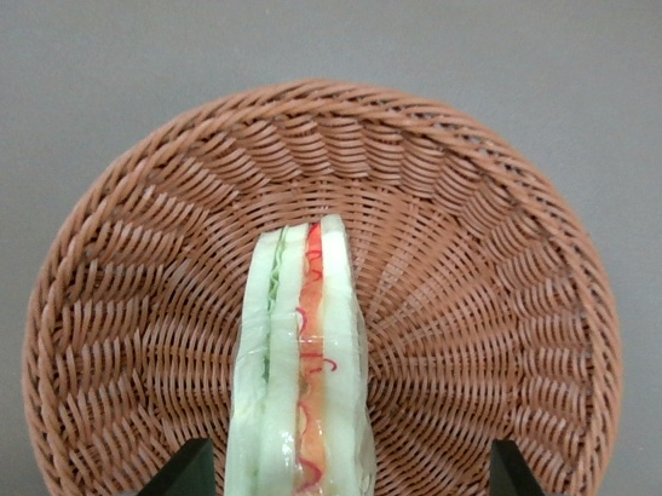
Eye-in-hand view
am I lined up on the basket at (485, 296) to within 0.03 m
No.

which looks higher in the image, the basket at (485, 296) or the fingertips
The basket at (485, 296).

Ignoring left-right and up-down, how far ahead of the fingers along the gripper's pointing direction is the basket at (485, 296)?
Approximately 0.113 m.

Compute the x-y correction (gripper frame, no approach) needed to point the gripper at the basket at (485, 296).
Right: 0.068 m and up: 0.034 m.

